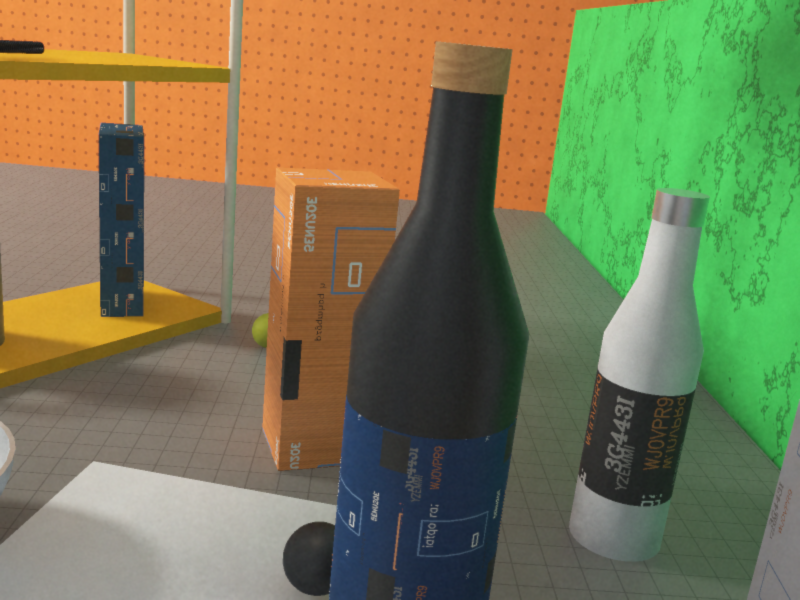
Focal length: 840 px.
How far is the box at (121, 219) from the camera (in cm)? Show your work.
Real size ~ 4.0 cm
Edges: (99, 219), (143, 219)
Size in pixels = 143 - 99 = 44 px
Depth = focal length * real size / size in pixels = 840 * 4.0 / 44 = 76.4 cm
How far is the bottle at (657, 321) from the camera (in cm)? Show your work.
Real size ~ 23.5 cm
Edges: (607, 557), (686, 190)
Size in pixels = sqrt((686 - 607)**2 + (557 - 190)**2) = 375 px
Depth = focal length * real size / size in pixels = 840 * 23.5 / 375 = 52.6 cm
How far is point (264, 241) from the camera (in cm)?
120.9
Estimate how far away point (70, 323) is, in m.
0.79
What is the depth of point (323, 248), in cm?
55.2
